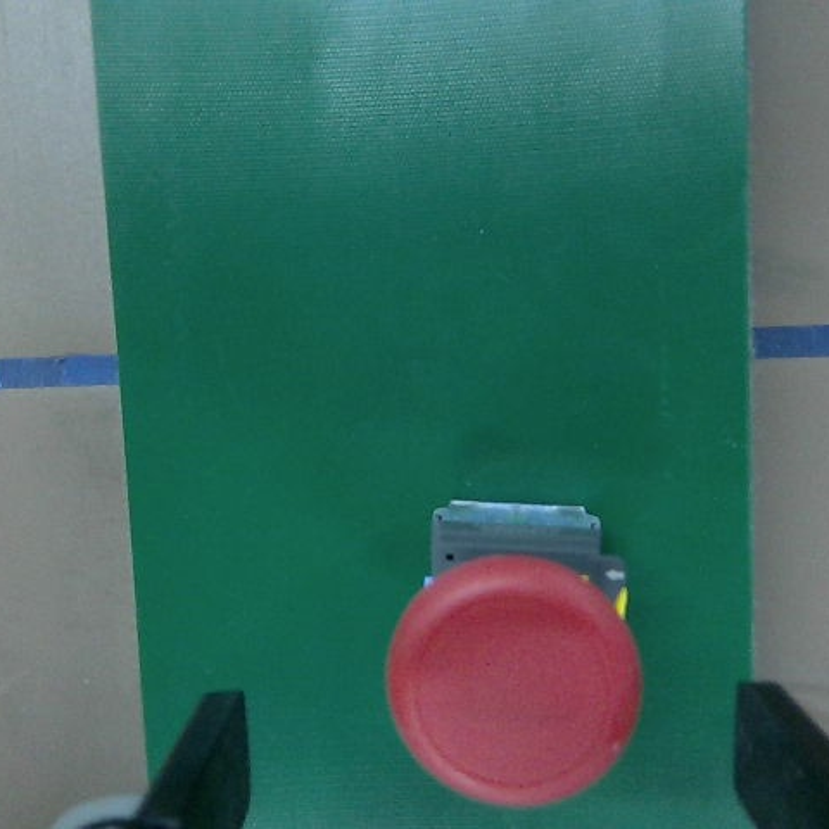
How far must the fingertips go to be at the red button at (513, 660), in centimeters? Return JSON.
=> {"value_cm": 1.5}
